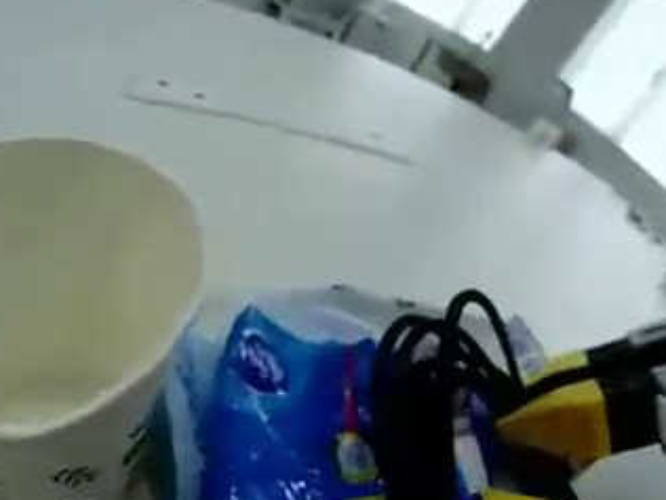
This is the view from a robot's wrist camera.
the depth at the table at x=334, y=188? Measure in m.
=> The camera sees the table at x=334, y=188 at a depth of 0.322 meters.
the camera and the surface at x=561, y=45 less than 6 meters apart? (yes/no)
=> yes
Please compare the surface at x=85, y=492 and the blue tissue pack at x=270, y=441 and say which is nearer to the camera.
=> Looking at the surface at x=85, y=492 and the blue tissue pack at x=270, y=441, what sits nearer the lens is the surface at x=85, y=492.
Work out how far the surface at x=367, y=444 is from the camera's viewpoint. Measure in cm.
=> The camera sees the surface at x=367, y=444 at a depth of 13.5 centimeters.
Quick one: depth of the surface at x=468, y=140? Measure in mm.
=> The z-distance from the camera to the surface at x=468, y=140 is 699 millimeters.
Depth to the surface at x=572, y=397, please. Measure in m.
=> Along the camera's viewing axis, the surface at x=572, y=397 is 0.141 meters out.
